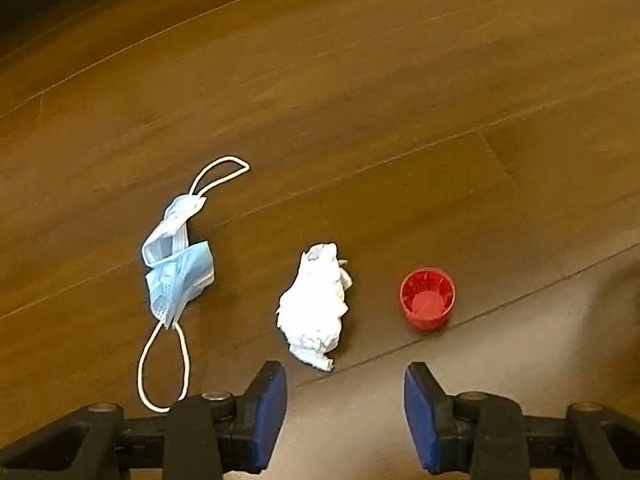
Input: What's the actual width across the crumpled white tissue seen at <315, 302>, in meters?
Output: 0.044 m.
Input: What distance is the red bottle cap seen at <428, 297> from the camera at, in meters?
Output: 0.341 m.
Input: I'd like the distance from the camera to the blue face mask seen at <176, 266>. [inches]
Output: 12.8 in.
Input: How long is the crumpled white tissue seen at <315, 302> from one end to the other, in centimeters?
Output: 8.0 cm.
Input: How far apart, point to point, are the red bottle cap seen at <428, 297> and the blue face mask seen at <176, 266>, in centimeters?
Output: 16.6 cm.
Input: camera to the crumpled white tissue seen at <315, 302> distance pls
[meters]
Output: 0.330 m.
